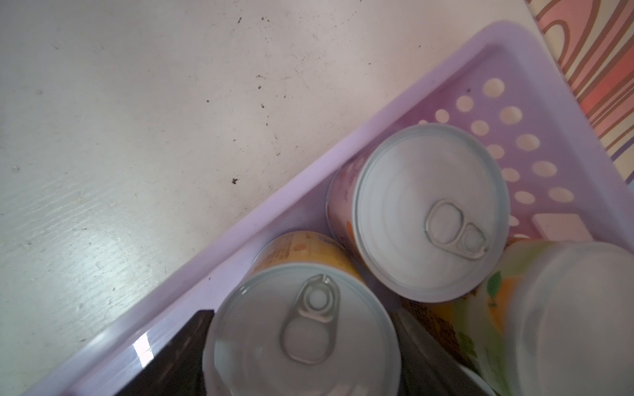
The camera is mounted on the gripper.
Question: Do you know how far the fingertips are from the pull-tab located at (467, 244)?
[A] 7.6 centimeters
[B] 5.3 centimeters
[C] 10.8 centimeters
[D] 3.7 centimeters
Answer: A

